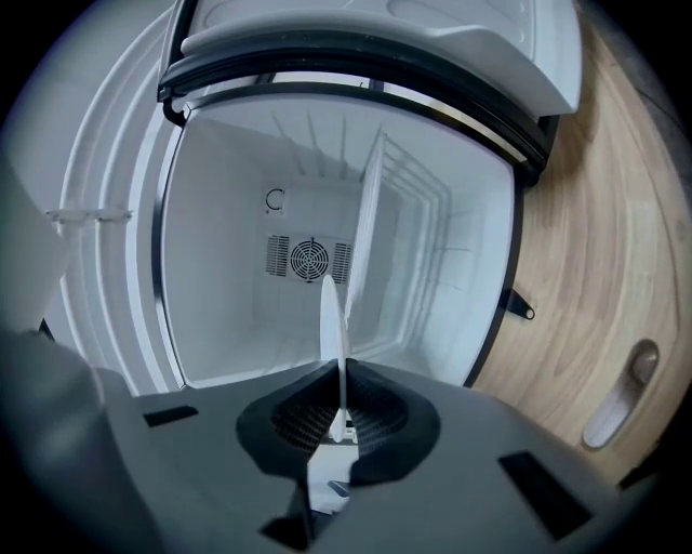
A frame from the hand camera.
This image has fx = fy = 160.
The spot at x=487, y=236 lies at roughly 18.4cm from the camera.
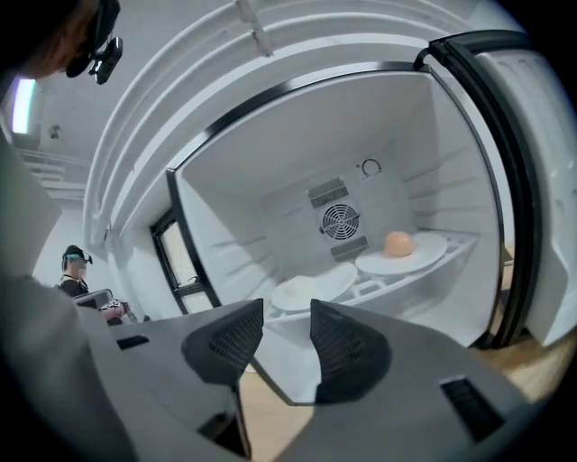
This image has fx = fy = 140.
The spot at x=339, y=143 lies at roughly 21.3cm from the camera.
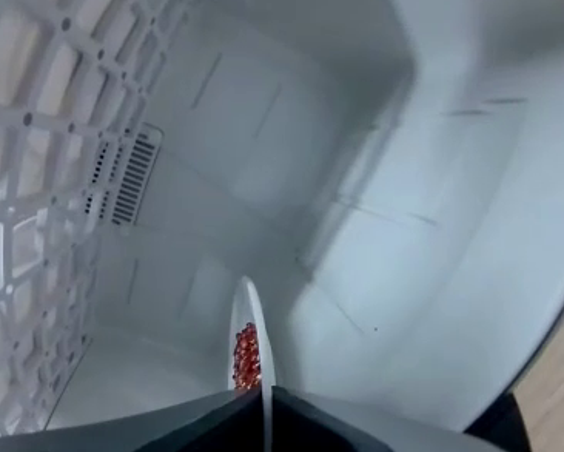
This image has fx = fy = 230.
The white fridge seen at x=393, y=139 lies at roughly 14.8cm from the camera.
